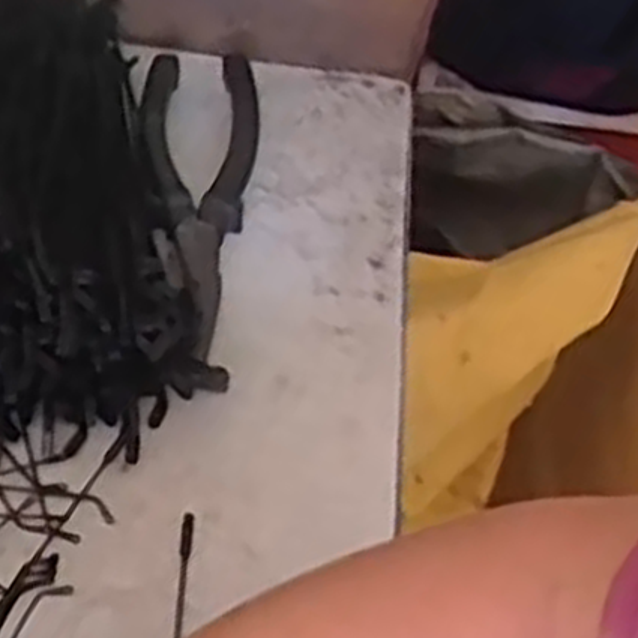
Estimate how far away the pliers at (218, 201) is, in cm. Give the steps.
Opposite edges: (163, 54), (205, 361)
Real span across the line of sight: about 13.2 cm
Span in pixels = sqrt((205 - 163)^2 + (361 - 54)^2) = 310 px
Focal length: about 1190 px
Depth = focal length * real span / span in pixels = 1190 * 13.2 / 310 = 50.7 cm
